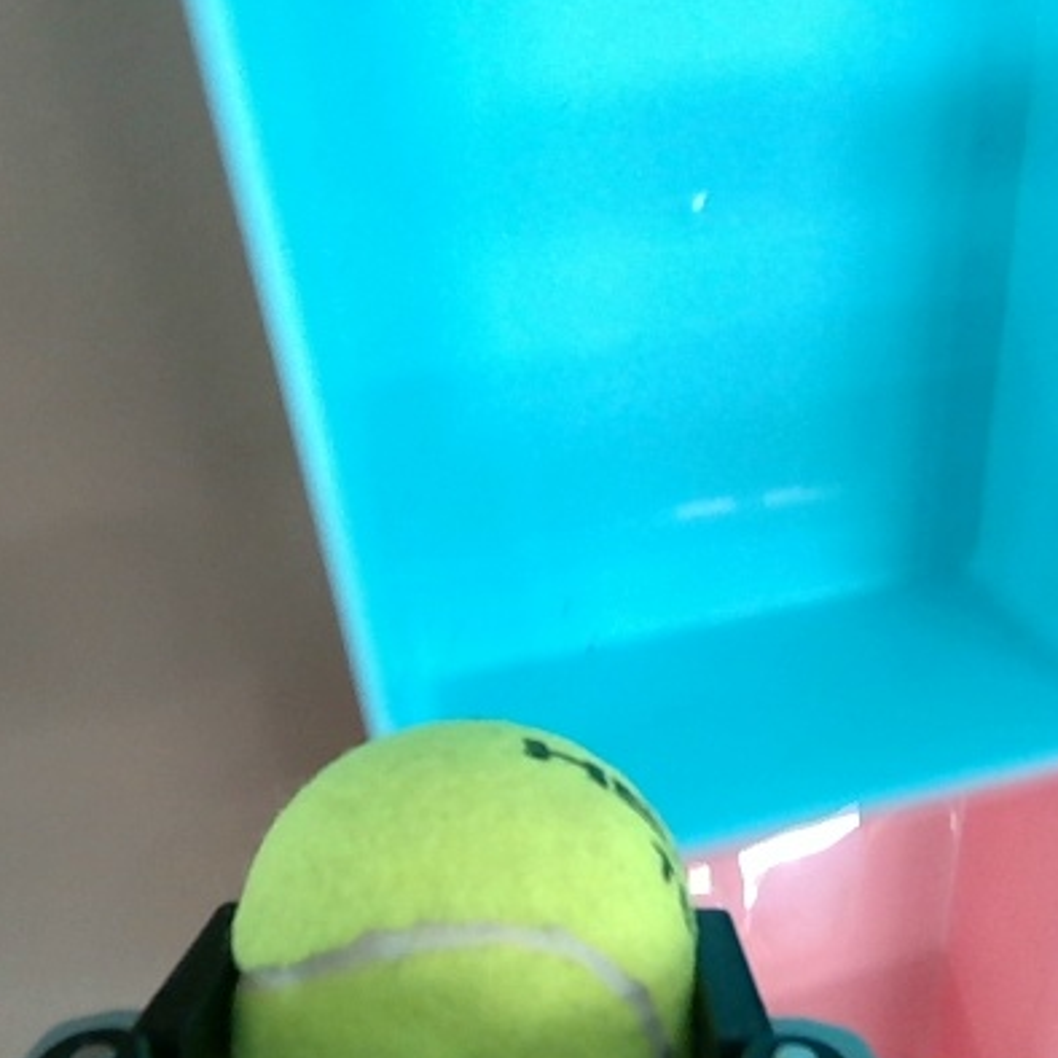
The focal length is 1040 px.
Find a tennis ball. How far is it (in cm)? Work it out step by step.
Pixel: (468, 930)
Edge pixels: (243, 970), (691, 970)
Size in pixels = 691 - 243 = 448 px
Actual size ≈ 5.6 cm
Distance from the camera = focal length · actual size / size in pixels = 1040 · 5.6 / 448 = 13.0 cm
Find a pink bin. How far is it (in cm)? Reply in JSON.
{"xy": [962, 930], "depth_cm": 50.9}
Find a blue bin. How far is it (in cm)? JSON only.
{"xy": [777, 312], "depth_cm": 34.5}
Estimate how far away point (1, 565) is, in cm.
33.1
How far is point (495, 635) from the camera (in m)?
0.375
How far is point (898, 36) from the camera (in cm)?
30.9
